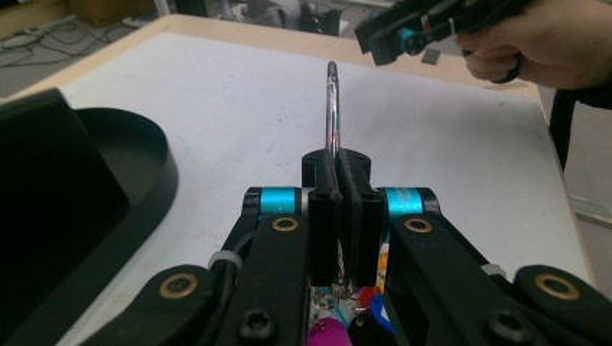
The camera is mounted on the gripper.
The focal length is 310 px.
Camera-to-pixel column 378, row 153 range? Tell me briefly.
Pixel column 378, row 153 sits 27 cm from the camera.
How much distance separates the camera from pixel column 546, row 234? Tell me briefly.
Seen from the camera, pixel column 546, row 234 lies at a depth of 22 cm.
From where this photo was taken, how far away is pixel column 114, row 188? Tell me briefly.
The camera sees pixel column 114, row 188 at a depth of 22 cm.
